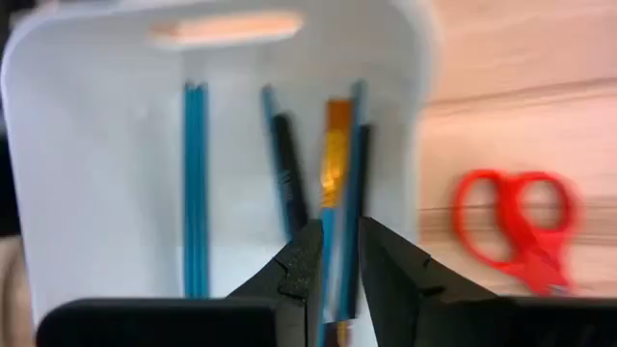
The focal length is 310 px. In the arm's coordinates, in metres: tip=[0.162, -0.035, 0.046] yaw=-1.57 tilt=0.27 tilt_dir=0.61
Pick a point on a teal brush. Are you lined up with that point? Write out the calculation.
Teal brush: pixel (351, 193)
Going straight down, the gripper lands at: (348, 197)
Error right in the image ≈ 0.002 m
Error up in the image ≈ 0.003 m
Image right, in the arm's axes = (cos(yaw), sin(yaw)) = (cos(-1.57), sin(-1.57)) = (0.001, -1.000)
Image up, in the arm's axes = (-sin(yaw), cos(yaw)) = (1.000, 0.001)
Move = error right * image right + error up * image up = 0.002 * (0.001, -1.000) + 0.003 * (1.000, 0.001) = (0.003, -0.002) m
Goal = tip + move = (0.162, -0.035) + (0.003, -0.002) = (0.165, -0.037) m
Distance to move = sqrt(0.003^2 + (-0.002)^2) = 0.004 m
Lined up (within 0.02 m)? 0.004 < 0.02, so yes
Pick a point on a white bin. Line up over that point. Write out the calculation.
White bin: pixel (97, 145)
Going straight down, the gripper lands at: (348, 197)
Error right in the image ≈ -0.122 m
Error up in the image ≈ 0.029 m
Image right, in the arm's axes = (cos(yaw), sin(yaw)) = (cos(-1.57), sin(-1.57)) = (0.001, -1.000)
Image up, in the arm's axes = (-sin(yaw), cos(yaw)) = (1.000, 0.001)
Move = error right * image right + error up * image up = -0.122 * (0.001, -1.000) + 0.029 * (1.000, 0.001) = (0.029, 0.122) m
Goal = tip + move = (0.162, -0.035) + (0.029, 0.122) = (0.191, 0.087) m
Distance to move = sqrt(0.029^2 + 0.122^2) = 0.125 m
Lined up to begin with (within 0.02 m)? 0.125 >= 0.02, so no
